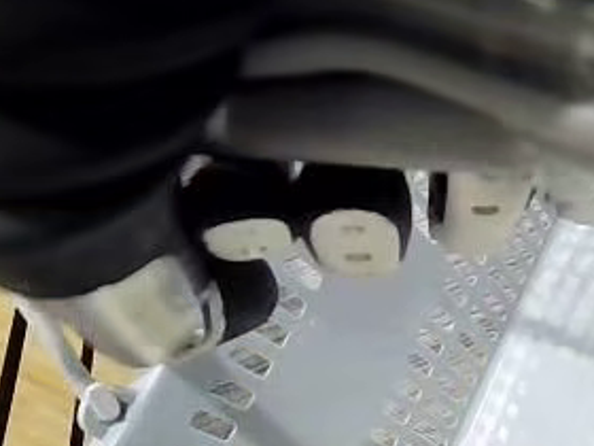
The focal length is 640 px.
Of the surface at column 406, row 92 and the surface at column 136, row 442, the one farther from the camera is the surface at column 136, row 442.
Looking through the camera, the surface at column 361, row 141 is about 7.4 centimeters away.
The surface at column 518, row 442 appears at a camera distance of 30.3 centimeters.
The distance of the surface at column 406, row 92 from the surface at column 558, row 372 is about 28.8 centimeters.
